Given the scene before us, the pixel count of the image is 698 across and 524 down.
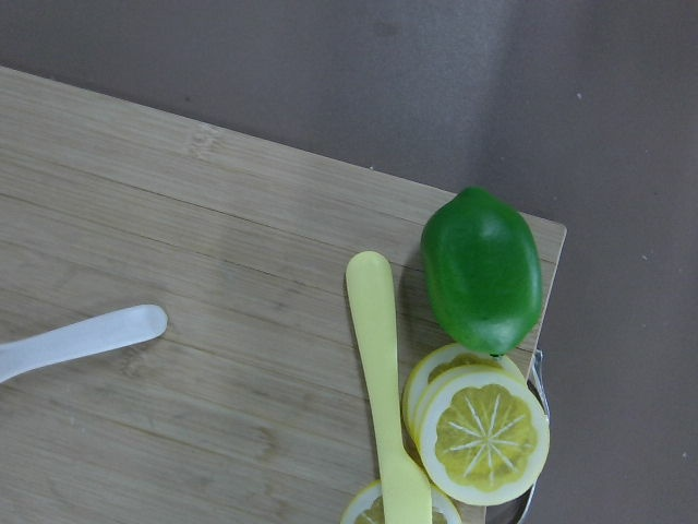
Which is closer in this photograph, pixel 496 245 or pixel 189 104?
pixel 496 245

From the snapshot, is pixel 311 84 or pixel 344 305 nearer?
pixel 344 305

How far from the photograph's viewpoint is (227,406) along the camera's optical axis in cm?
24.8

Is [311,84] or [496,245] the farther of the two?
[311,84]

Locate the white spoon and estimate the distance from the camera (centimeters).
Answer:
(77, 342), 23.5 centimeters

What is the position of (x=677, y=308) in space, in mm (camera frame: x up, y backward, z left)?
(-25, -263, -171)

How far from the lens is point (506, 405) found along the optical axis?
22.8 cm

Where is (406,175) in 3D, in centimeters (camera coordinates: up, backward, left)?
(4.6, -27.0, -3.0)

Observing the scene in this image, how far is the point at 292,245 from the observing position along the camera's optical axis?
9.97 inches

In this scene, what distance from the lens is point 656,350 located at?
0.857ft

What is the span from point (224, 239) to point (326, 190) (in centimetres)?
5.7

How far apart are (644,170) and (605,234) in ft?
0.133

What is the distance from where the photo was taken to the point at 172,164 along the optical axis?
257 millimetres

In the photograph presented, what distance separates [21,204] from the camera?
0.843 feet

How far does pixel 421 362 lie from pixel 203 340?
0.354 feet

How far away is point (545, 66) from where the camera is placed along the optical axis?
10.78 inches

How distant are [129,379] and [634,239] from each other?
0.269 meters

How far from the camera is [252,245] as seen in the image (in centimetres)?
25.4
